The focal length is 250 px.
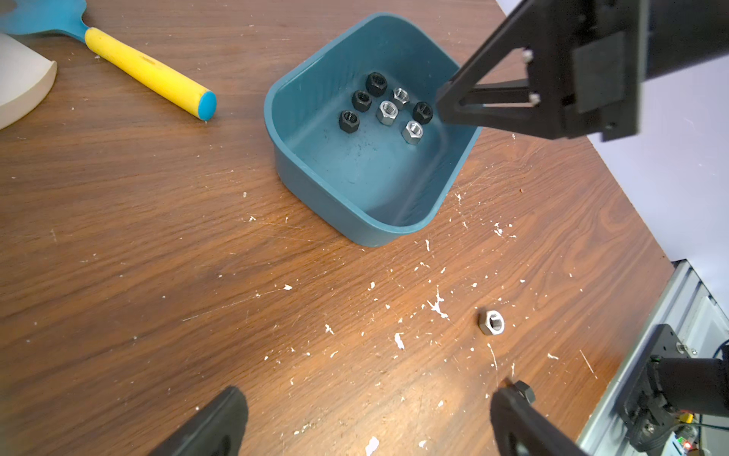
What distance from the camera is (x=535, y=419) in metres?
0.075

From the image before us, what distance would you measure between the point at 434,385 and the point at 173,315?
227 millimetres

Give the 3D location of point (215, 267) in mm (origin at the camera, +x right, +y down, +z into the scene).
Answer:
(-122, 15, 209)

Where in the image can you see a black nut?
(524, 391)

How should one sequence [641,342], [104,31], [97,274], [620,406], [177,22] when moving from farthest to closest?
[641,342]
[620,406]
[177,22]
[104,31]
[97,274]

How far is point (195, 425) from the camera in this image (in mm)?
73

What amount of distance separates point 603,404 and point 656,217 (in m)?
0.392

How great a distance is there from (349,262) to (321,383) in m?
0.101

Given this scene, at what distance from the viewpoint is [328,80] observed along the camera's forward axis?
0.270 m

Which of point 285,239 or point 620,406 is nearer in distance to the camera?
point 285,239

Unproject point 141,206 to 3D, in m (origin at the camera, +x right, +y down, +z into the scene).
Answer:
(-0.179, -0.031, 0.204)

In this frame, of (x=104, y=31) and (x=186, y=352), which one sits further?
(x=104, y=31)

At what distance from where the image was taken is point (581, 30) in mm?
112

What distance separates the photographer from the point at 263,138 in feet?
0.852

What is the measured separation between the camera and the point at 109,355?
171 mm

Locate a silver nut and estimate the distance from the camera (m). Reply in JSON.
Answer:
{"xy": [491, 323], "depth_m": 0.287}

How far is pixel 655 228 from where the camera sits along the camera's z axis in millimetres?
494

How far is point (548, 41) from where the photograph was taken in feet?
0.393

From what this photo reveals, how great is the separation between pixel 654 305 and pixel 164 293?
26.40 inches
